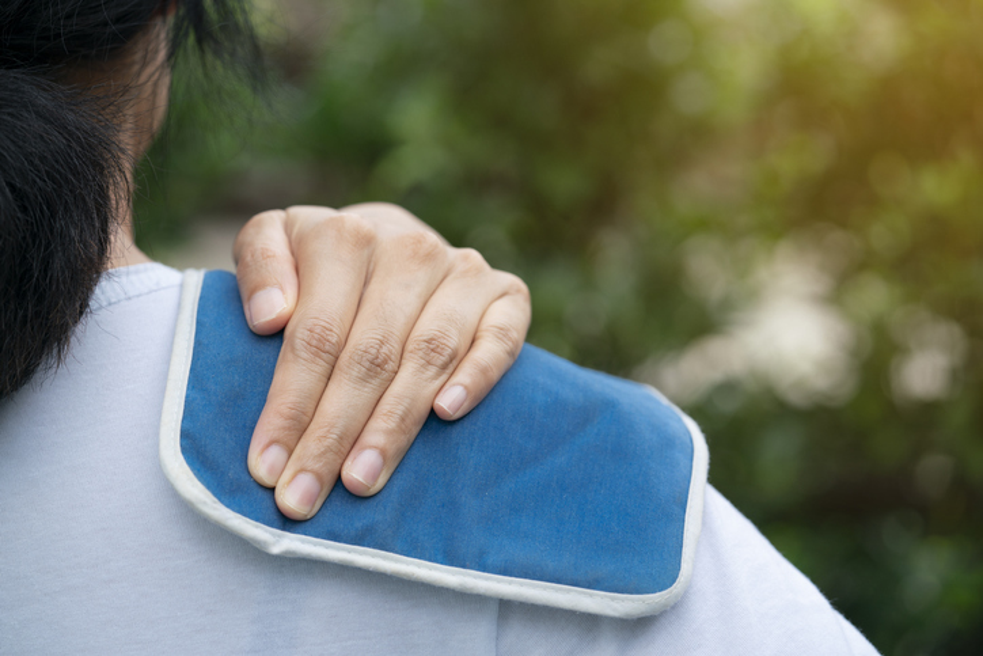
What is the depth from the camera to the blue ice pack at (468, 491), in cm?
73.3
